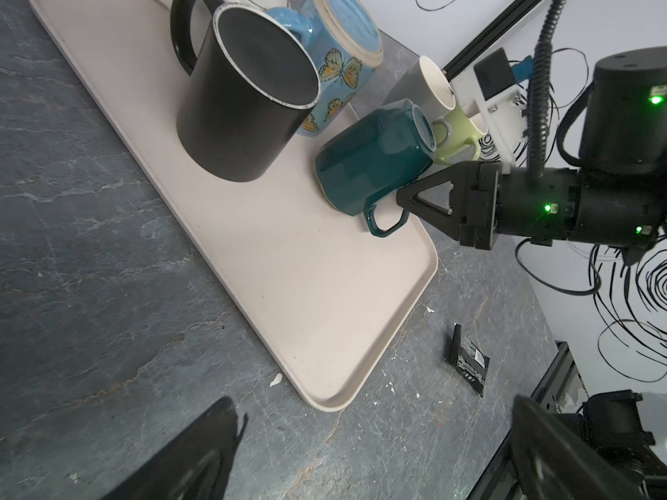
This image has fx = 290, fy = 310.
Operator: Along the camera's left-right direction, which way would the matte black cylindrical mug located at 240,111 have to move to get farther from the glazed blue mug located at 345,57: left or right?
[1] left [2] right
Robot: [1] left
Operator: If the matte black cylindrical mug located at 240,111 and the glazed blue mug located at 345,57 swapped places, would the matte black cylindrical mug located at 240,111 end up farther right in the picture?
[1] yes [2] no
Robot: [1] yes
